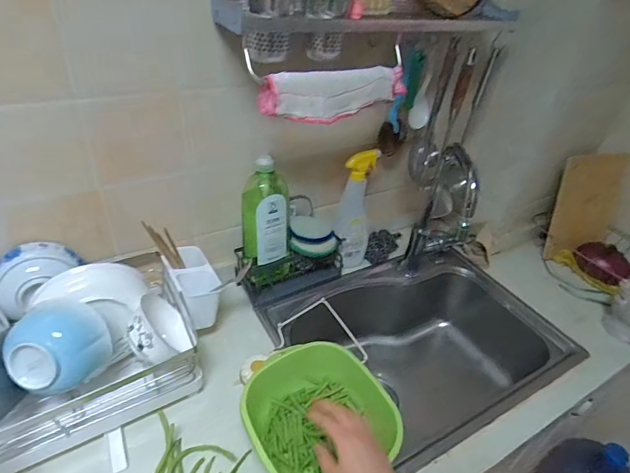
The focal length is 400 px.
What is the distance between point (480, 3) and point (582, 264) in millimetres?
672

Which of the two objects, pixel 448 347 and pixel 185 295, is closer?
pixel 185 295

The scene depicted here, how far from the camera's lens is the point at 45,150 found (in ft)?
2.071

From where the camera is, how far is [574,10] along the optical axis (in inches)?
30.85

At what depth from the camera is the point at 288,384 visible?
0.693m

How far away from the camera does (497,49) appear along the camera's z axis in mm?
821

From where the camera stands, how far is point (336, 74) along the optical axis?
2.055ft

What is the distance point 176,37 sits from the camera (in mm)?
638

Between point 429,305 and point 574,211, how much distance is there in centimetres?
43.7

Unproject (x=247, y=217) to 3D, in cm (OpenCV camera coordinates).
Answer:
(-13.4, -3.7, 79.7)

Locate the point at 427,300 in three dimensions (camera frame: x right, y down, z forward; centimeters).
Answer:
(31.1, 17.8, 111.7)

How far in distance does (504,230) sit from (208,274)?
758 mm

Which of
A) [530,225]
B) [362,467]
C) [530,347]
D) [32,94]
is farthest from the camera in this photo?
[530,225]

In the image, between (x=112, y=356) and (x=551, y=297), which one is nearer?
(x=112, y=356)

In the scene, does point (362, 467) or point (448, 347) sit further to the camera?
point (448, 347)

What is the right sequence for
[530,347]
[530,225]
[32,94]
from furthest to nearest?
[530,225] → [530,347] → [32,94]

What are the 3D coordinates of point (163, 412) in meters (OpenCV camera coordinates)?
(-0.247, 0.287, 0.656)

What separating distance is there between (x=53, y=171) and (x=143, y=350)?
0.327 m

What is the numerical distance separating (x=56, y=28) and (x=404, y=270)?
32.23 inches

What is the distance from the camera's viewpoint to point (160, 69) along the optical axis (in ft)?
2.161

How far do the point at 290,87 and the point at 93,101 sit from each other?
12.54 inches

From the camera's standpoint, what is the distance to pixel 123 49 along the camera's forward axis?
621 mm

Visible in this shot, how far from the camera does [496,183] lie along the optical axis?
1.029 m
